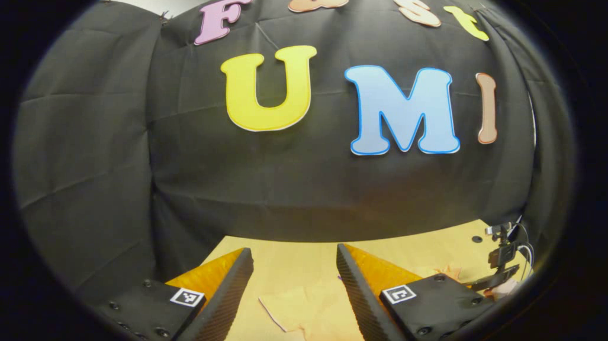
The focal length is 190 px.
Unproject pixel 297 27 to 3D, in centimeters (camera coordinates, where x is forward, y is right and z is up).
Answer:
(58.0, -1.6, 68.2)

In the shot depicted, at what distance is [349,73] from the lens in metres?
0.562

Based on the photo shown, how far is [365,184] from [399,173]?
0.124 m

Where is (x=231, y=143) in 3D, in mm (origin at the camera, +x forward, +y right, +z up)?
(650, -263, 109)

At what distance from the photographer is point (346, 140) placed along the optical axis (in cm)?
60.6

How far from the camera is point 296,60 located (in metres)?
0.587

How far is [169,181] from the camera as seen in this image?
0.699 meters

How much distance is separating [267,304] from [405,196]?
23.09 inches

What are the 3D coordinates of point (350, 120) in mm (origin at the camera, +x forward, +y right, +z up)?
(596, 155, 188)

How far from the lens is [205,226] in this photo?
2.368ft

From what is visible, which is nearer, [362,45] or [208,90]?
[362,45]

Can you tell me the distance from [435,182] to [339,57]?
62.9 centimetres

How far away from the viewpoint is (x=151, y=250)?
63.7 centimetres

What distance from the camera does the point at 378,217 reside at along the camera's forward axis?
637 millimetres

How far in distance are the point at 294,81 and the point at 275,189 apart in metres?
0.441

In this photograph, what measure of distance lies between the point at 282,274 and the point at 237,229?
298mm

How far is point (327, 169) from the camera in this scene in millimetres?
626

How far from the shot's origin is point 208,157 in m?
0.666

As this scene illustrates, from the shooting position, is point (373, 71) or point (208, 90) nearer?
point (373, 71)

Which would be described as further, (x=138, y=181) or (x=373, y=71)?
(x=138, y=181)

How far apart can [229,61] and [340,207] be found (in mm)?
778
